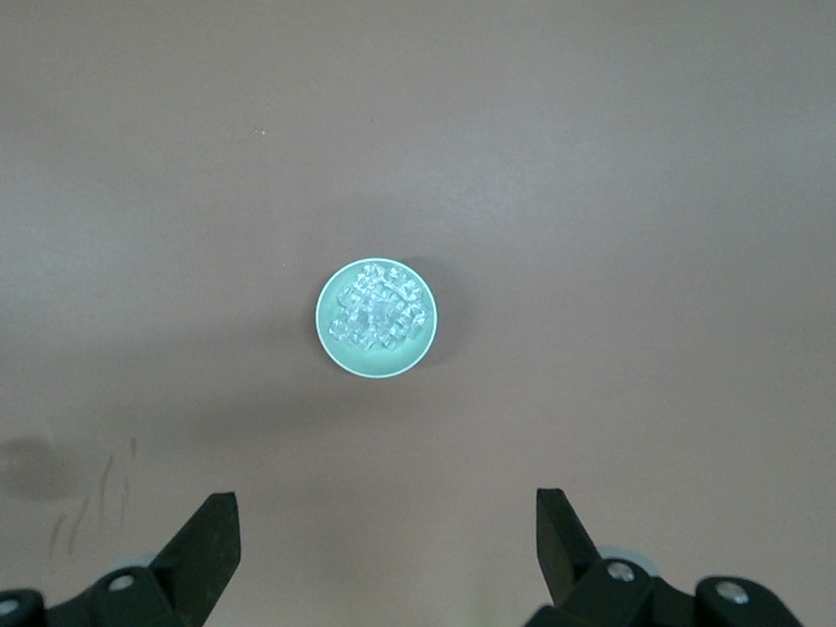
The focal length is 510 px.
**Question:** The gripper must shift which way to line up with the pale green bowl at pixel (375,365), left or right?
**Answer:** It's left for the pale green bowl at pixel (375,365).

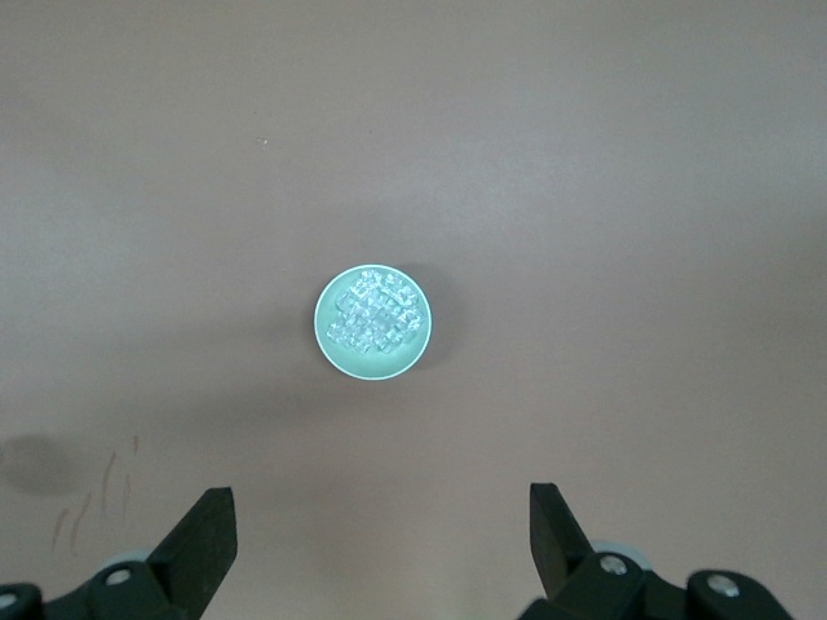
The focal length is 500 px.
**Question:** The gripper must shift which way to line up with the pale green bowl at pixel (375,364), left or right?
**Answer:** It's left for the pale green bowl at pixel (375,364).

